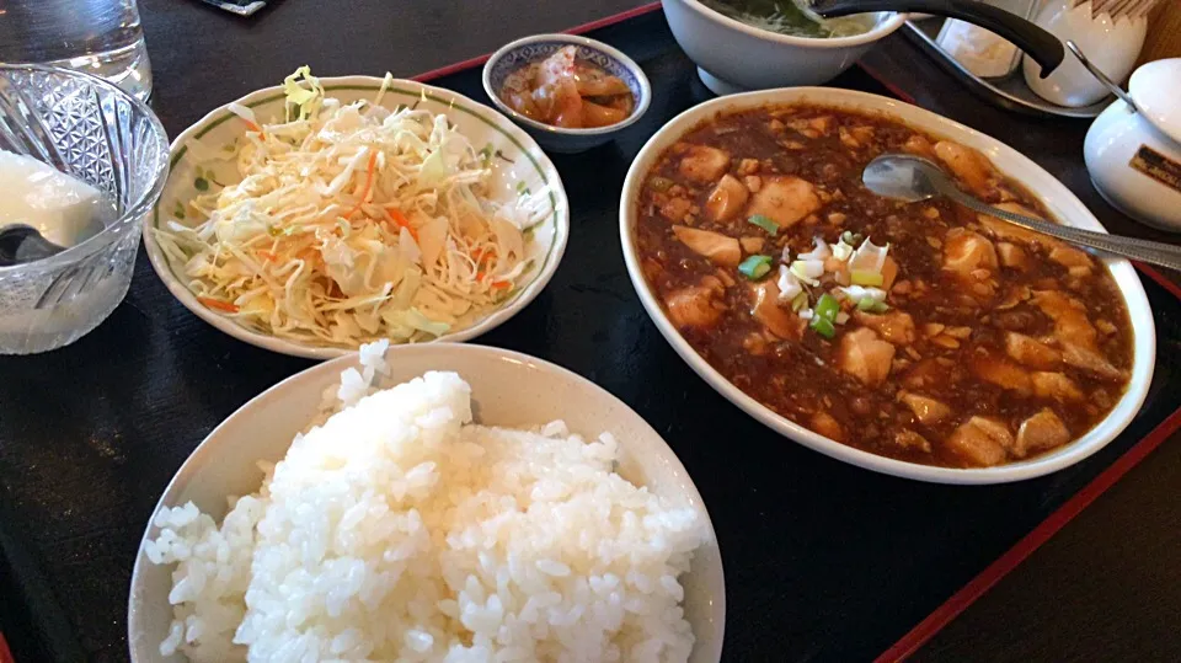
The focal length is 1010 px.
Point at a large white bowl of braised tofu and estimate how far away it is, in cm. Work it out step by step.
Position in the image: (882, 290)
Endpoints: (628, 176), (1137, 405)
Size in the image = sqrt((1137 - 628)^2 + (405 - 176)^2) = 558 px
Physical size ≈ 21.5 cm
Depth = focal length * physical size / size in the image = 1010 * 21.5 / 558 = 38.9 cm
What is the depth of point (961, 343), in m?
0.380
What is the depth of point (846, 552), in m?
0.343
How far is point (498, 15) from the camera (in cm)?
52.5
